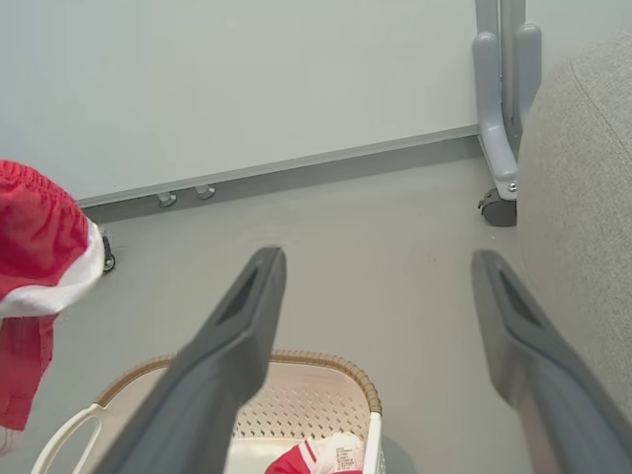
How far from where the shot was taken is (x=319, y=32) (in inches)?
28.97

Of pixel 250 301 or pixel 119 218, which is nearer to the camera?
pixel 250 301

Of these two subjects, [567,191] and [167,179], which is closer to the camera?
[567,191]

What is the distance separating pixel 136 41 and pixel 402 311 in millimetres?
602

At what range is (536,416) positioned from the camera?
7.1 centimetres

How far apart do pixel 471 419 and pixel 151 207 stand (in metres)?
0.811

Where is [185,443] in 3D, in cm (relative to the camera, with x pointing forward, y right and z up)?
(6.9, -1.8, -2.9)

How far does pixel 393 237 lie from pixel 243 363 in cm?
69.7

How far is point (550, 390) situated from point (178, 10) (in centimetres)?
80.4

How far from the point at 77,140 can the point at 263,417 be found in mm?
660

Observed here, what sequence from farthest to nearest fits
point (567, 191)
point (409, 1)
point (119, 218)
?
point (119, 218) → point (409, 1) → point (567, 191)

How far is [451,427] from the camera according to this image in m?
0.516

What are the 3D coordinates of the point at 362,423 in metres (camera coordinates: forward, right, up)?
(0.470, 0.047, -0.187)

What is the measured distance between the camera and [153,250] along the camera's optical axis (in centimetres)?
94.4

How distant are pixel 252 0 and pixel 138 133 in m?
0.336

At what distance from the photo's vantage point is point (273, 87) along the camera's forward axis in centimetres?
80.5

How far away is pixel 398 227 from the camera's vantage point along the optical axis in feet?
2.574

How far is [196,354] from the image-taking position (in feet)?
0.272

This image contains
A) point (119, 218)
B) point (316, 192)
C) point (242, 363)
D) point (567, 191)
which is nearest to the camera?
point (242, 363)

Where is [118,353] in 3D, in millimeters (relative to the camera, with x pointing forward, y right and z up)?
(760, -305, -181)

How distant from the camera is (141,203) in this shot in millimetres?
1077

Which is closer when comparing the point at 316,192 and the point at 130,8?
the point at 130,8

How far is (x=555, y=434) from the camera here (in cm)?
6.6
